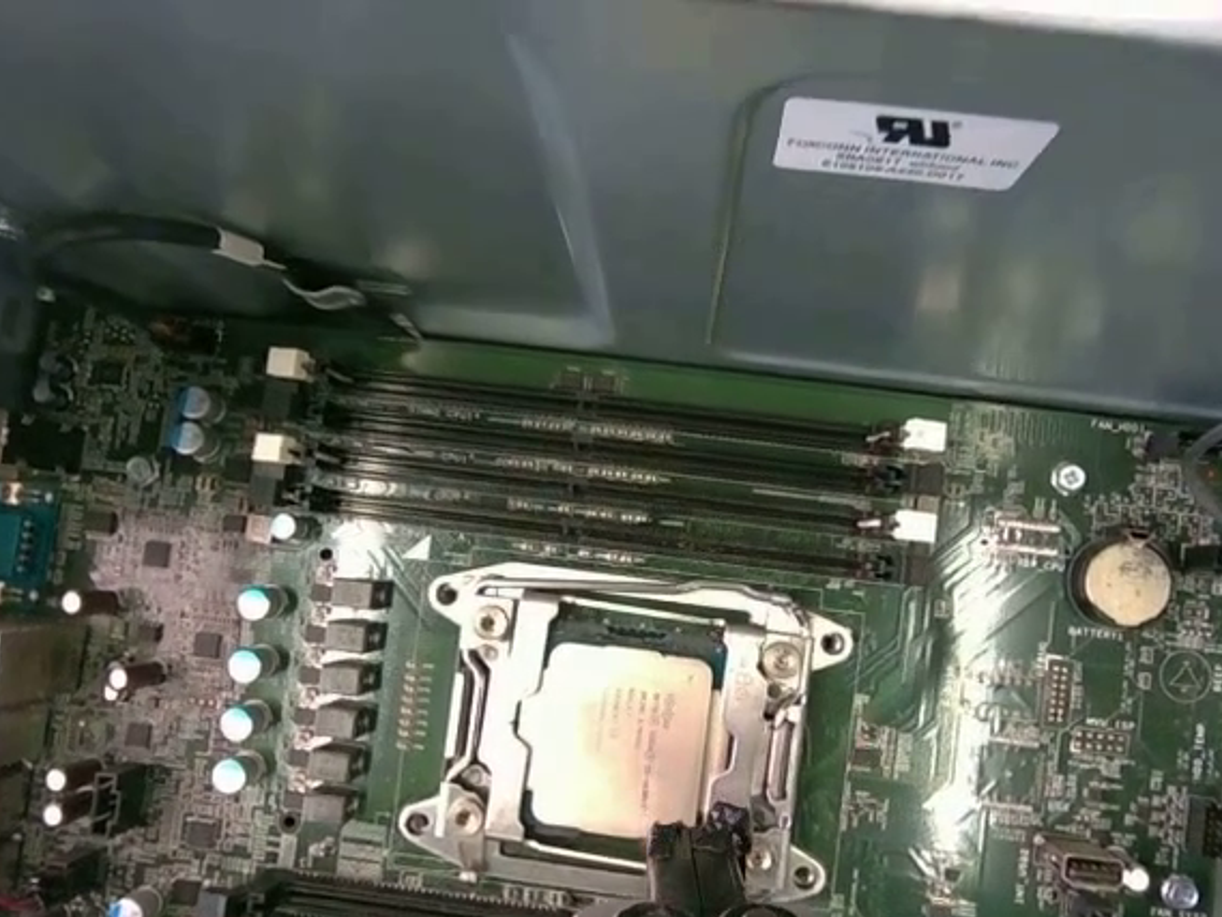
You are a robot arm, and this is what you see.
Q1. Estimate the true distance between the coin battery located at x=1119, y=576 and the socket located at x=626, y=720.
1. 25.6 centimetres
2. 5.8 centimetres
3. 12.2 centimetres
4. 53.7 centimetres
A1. 3

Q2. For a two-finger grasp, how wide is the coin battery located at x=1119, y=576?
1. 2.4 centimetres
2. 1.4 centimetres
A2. 1

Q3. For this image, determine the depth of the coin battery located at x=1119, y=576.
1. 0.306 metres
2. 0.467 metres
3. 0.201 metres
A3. 3

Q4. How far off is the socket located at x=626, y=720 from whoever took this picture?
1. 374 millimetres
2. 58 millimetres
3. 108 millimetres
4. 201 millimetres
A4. 4

